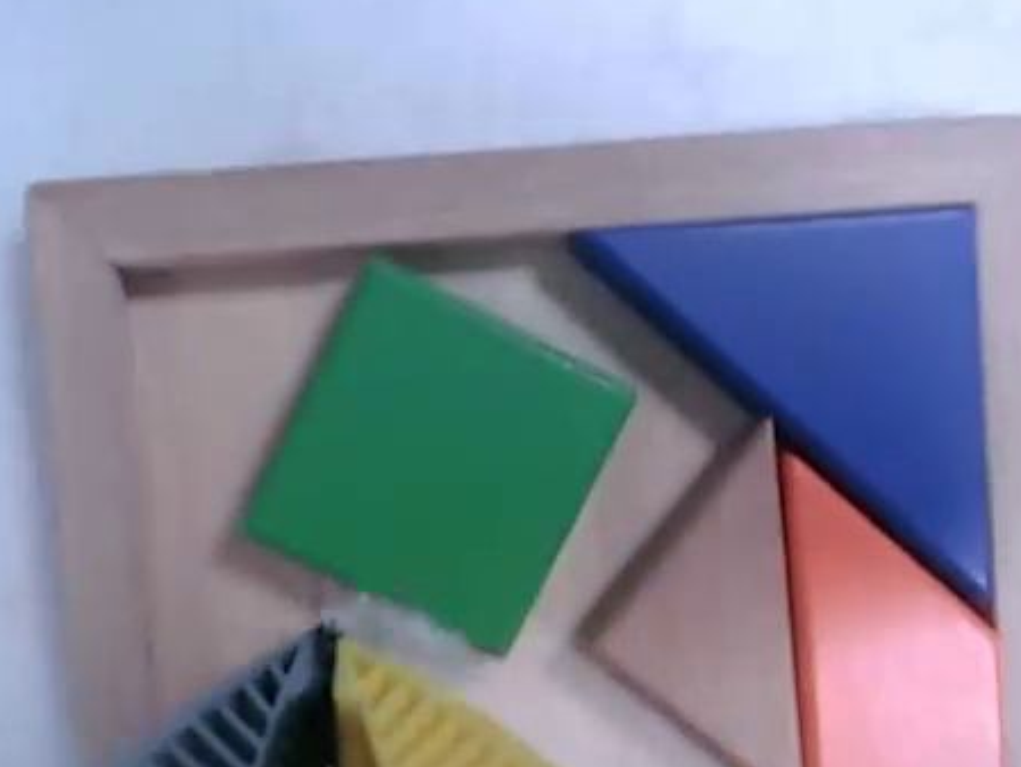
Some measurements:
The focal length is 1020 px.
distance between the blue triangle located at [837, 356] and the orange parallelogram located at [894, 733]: 4.6 cm.
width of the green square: 3.7 cm.
